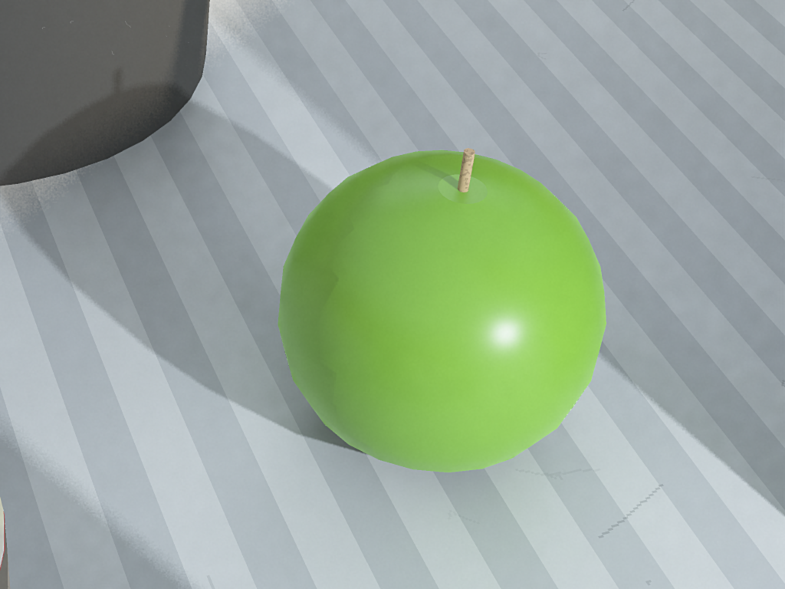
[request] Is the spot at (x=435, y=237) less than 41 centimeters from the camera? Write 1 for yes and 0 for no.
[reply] 1
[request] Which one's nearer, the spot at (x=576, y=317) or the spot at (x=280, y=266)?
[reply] the spot at (x=576, y=317)
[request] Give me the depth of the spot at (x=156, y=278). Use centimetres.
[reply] about 40.9 centimeters
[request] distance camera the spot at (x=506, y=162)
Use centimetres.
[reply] about 47.1 centimeters
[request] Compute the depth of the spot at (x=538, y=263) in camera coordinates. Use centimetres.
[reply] about 32.6 centimeters
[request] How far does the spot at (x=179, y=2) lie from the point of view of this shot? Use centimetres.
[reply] about 44.3 centimeters
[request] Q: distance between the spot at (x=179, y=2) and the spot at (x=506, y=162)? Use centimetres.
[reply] about 11.3 centimeters
